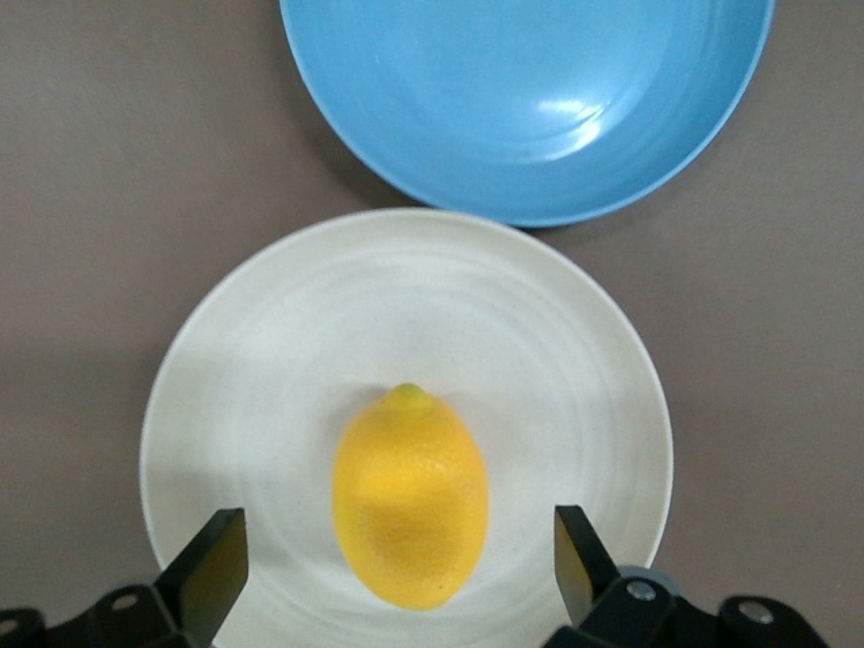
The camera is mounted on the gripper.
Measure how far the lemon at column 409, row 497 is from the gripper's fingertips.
The distance separating the lemon at column 409, row 497 from the fingertips is 2.3 centimetres.
